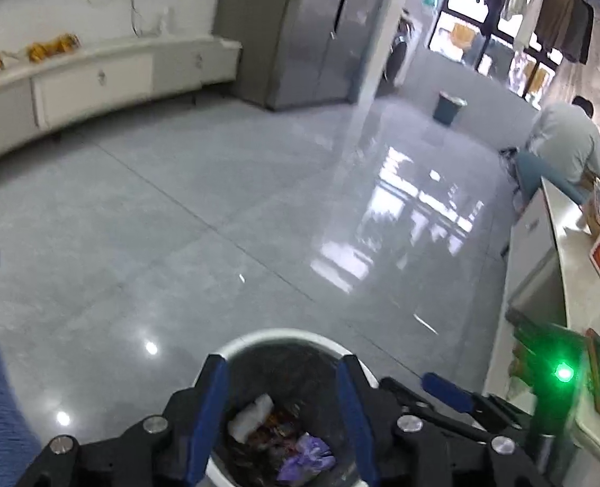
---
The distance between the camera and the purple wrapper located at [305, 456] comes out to 40.5 cm.
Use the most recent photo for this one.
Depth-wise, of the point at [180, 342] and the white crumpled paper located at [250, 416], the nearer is the white crumpled paper located at [250, 416].
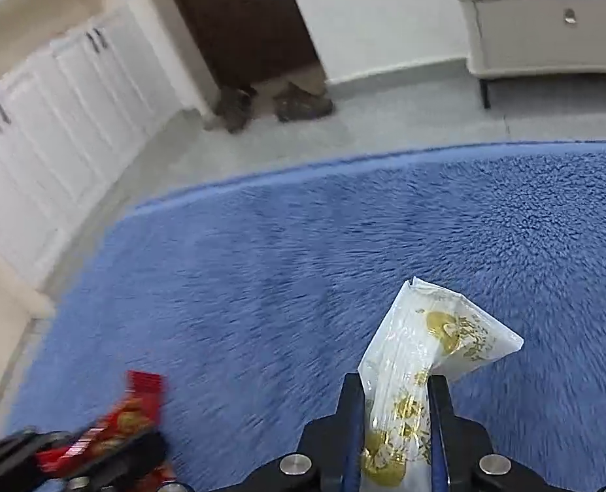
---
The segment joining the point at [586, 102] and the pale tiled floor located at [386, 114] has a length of 69.7 cm.
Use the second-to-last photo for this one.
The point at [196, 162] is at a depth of 120.4 cm.
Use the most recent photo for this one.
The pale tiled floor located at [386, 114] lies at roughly 138.2 cm from the camera.
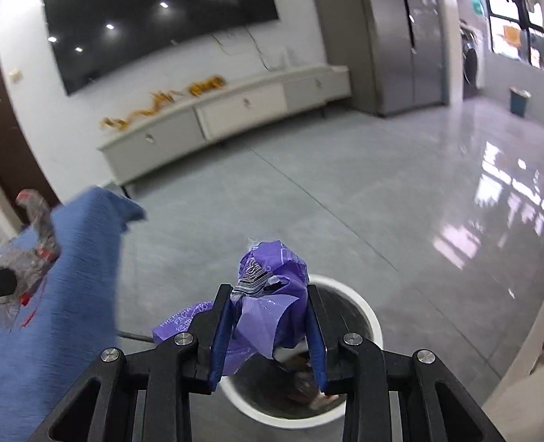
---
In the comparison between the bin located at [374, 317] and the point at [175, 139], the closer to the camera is the bin located at [374, 317].
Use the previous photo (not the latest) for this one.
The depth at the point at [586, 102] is 99.0 cm.
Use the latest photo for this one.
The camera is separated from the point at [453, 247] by 66.3 cm.
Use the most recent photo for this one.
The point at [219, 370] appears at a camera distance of 7.6 cm.
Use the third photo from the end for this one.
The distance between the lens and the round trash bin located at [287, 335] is 42.1 cm.
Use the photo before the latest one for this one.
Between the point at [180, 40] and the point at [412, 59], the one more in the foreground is the point at [412, 59].
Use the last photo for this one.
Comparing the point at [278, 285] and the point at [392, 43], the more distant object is the point at [392, 43].
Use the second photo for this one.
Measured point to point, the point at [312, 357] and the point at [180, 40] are 250.8 cm apart.
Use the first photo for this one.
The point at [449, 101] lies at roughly 282.1 cm from the camera.
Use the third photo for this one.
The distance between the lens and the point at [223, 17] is 122.5 cm.
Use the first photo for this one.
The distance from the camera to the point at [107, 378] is 52.8 cm.
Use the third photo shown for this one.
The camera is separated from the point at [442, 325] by 49.1 cm.
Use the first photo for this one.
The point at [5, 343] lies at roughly 48.7 cm from the camera.
